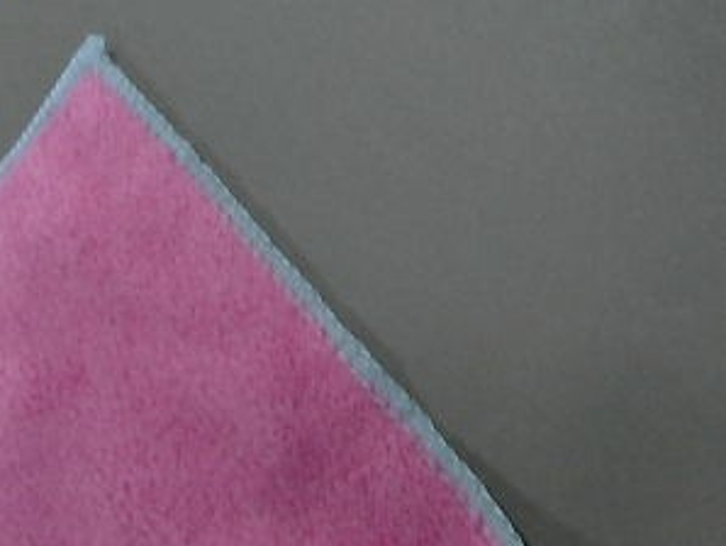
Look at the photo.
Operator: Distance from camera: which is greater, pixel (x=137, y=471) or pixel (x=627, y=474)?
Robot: Probably pixel (x=137, y=471).
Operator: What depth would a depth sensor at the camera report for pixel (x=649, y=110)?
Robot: The depth is 216 millimetres.
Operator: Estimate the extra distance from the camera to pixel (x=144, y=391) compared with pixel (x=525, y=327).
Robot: 40 millimetres.
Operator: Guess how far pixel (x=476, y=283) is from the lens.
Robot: 230 millimetres or so.
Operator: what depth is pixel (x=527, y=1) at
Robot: It's 233 millimetres away.
